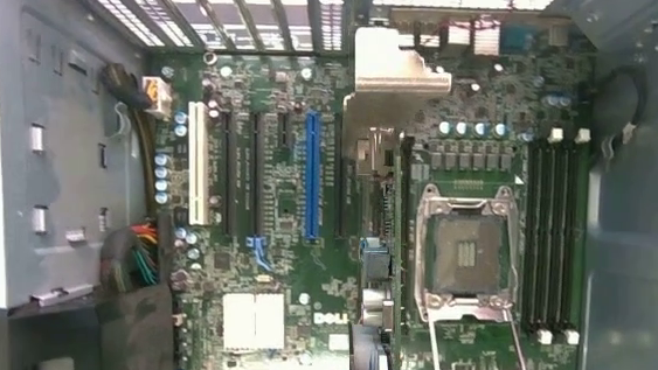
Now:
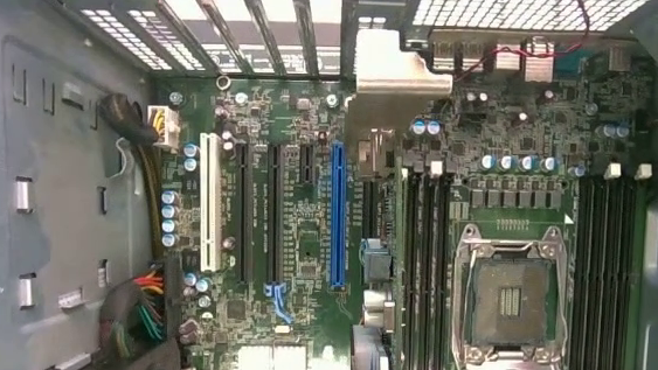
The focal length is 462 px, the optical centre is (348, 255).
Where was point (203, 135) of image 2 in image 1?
[192, 104]
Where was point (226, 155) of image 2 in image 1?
[212, 123]
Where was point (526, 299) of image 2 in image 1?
[481, 252]
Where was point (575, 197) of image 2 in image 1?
[524, 160]
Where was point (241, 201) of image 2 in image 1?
[226, 163]
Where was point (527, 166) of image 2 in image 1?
[481, 132]
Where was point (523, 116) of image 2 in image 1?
[475, 87]
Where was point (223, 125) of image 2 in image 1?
[210, 96]
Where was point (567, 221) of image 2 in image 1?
[517, 181]
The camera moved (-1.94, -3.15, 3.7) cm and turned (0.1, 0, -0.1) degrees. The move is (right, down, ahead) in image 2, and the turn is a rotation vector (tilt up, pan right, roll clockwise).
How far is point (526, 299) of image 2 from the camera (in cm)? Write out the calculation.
In image 1: (481, 252)
Lens distortion: small
With the camera's turn undone = (481, 252) rotated by (-0.1, 0, 0.1) degrees = (481, 253)
Parallax in y = 253 - 299 = -46 px
Pixels from centre = 253 - 255 = -2 px
Depth = (focal length * move down - pixels from centre * move ahead) / parallax = (462 * (-3.15) - (-2) * 3.7) / (-46) = (-1455.3 - (-7.4)) / (-46) = -1447.9 / (-46) = 31.5 cm
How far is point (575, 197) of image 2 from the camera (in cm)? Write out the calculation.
In image 1: (524, 160)
Lens distortion: small
With the camera's turn undone = (524, 160) rotated by (-0.1, 0, 0.1) degrees = (524, 161)
Parallax in x = 524 - 575 = -51 px
Pixels from centre = 524 - 348 = 176 px
Depth = (focal length * move right - pixels from centre * move ahead) / parallax = (462 * (-1.94) - 176 * 3.7) / (-51) = (-896.28 - 651.2) / (-51) = -1547.48 / (-51) = 30.3 cm
